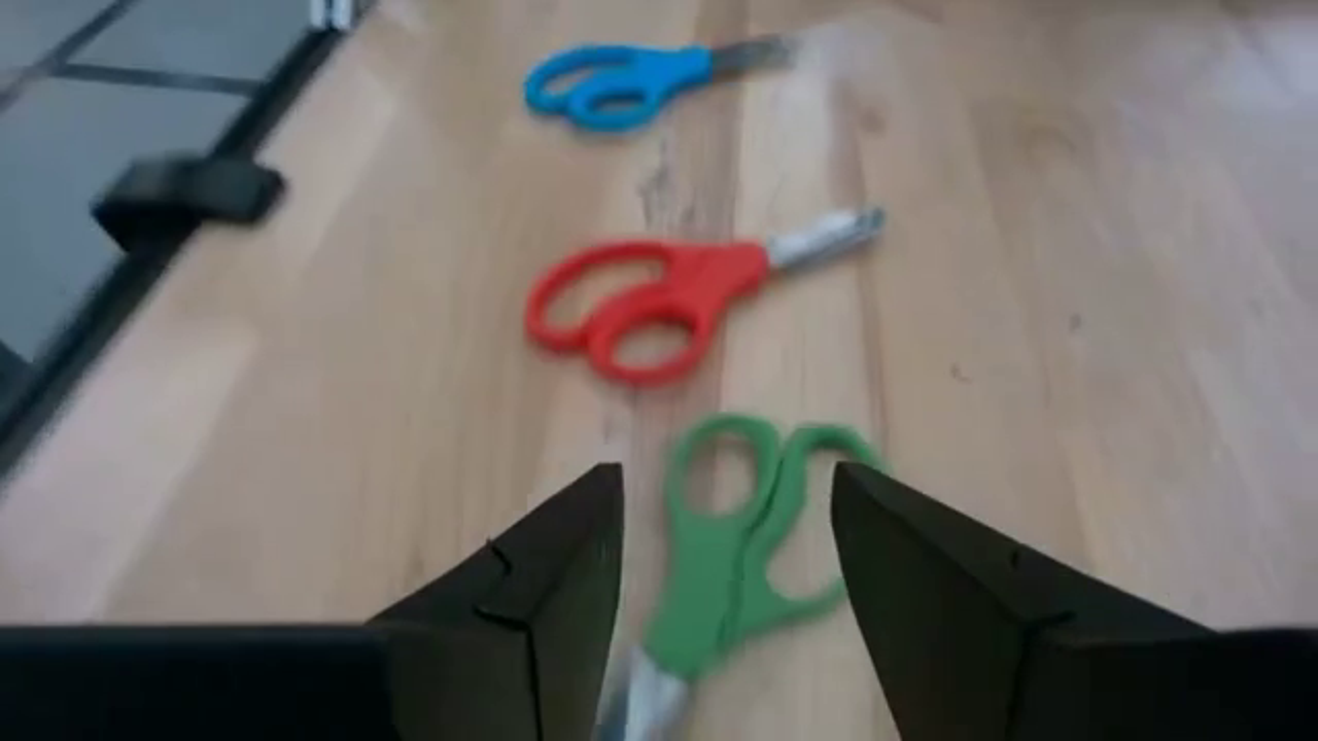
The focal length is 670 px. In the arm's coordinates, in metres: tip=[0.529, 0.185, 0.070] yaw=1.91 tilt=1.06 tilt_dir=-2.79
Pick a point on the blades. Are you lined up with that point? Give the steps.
Blades: at (643, 690)
Going straight down, the gripper lands at: (715, 596)
Error right in the image ≈ -0.016 m
Error up in the image ≈ -0.019 m
Image right, in the arm's axes = (cos(yaw), sin(yaw)) = (cos(1.91), sin(1.91)) = (-0.333, 0.943)
Image up, in the arm's axes = (-sin(yaw), cos(yaw)) = (-0.943, -0.333)
Move = error right * image right + error up * image up = -0.016 * (-0.333, 0.943) + (-0.019) * (-0.943, -0.333) = (0.023, -0.009) m
Target = tip + move = (0.529, 0.185) + (0.023, -0.009) = (0.552, 0.176) m
Distance to move = sqrt(0.023^2 + (-0.009)^2) = 0.025 m
Lined up (within 0.02 m)? 0.025 >= 0.02, so no
